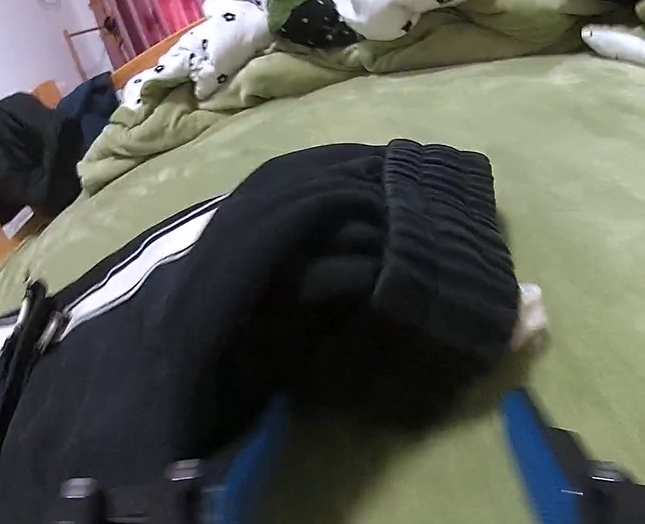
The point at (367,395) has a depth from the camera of 14.8 cm.
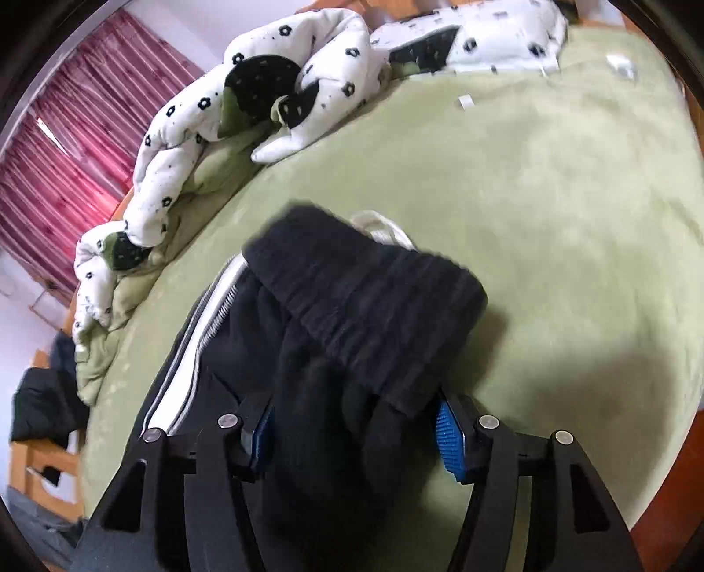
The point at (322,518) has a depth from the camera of 8.1 cm.
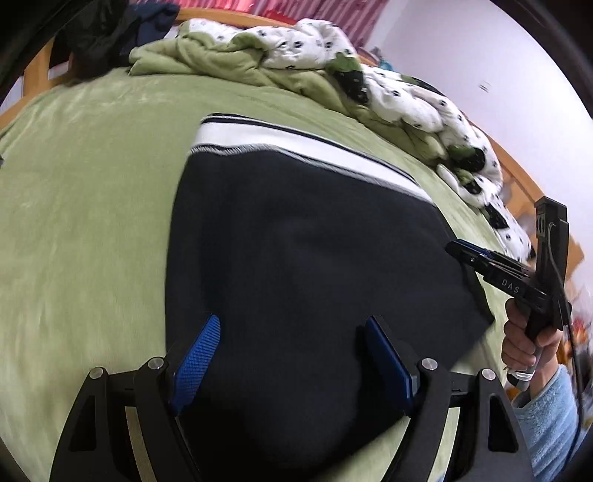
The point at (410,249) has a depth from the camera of 19.0 cm.
